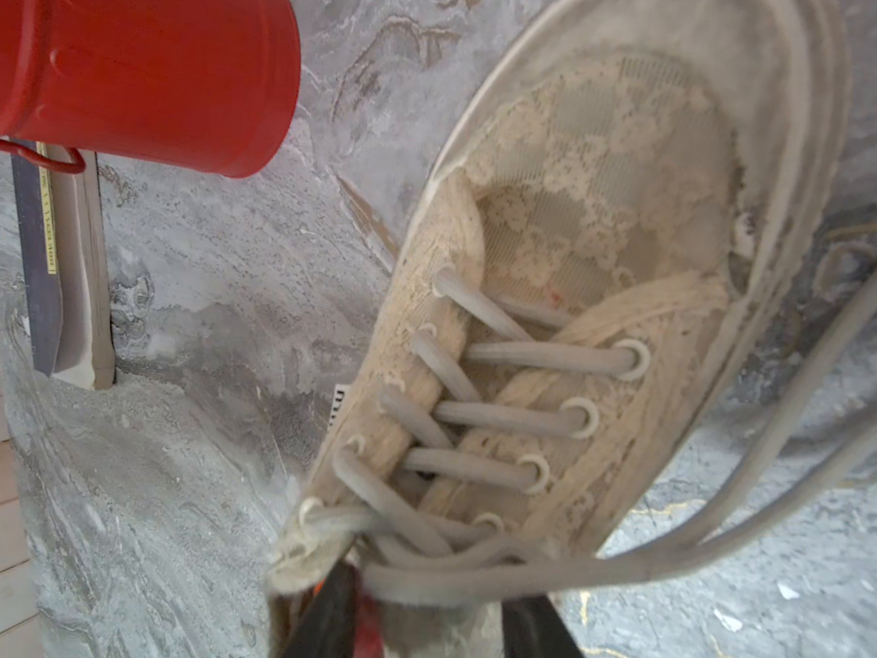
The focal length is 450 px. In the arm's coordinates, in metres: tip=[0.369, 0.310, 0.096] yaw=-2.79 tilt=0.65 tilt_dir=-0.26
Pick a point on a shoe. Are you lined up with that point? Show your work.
Shoe: pixel (620, 209)
Spot straight below the gripper: (554, 460)
Error right in the picture: about 0.024 m
Error up in the picture: about 0.078 m
Picture right, in the arm's axes = (cos(yaw), sin(yaw)) = (cos(-2.79), sin(-2.79)) = (-0.939, -0.344)
Picture up, in the arm's axes = (-sin(yaw), cos(yaw)) = (0.344, -0.939)
Move = error right * picture right + error up * picture up = 0.024 * (-0.939, -0.344) + 0.078 * (0.344, -0.939) = (0.004, -0.081) m
Target = tip + move = (0.369, 0.310) + (0.004, -0.081) = (0.373, 0.229) m
Length of the move = sqrt(0.004^2 + (-0.081)^2) = 0.081 m
Lined up (within 0.02 m)? 0.081 >= 0.02, so no
